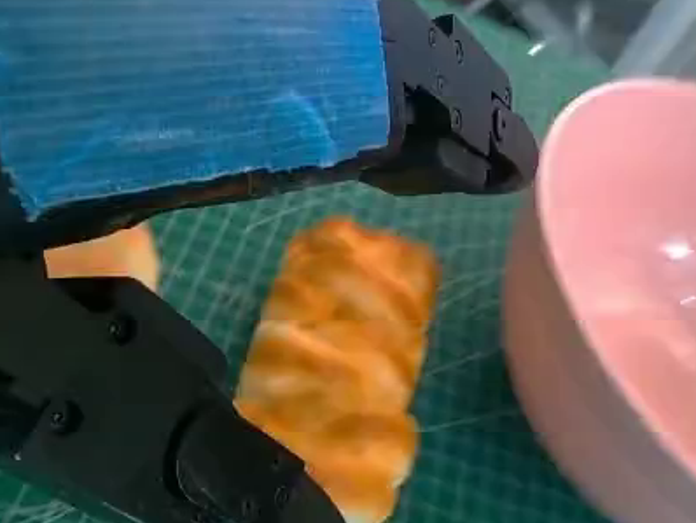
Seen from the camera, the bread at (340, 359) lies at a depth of 0.214 meters.
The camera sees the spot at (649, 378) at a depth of 0.298 meters.
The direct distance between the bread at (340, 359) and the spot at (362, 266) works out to 0.037 meters.
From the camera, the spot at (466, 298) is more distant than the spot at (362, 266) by 0.067 meters.
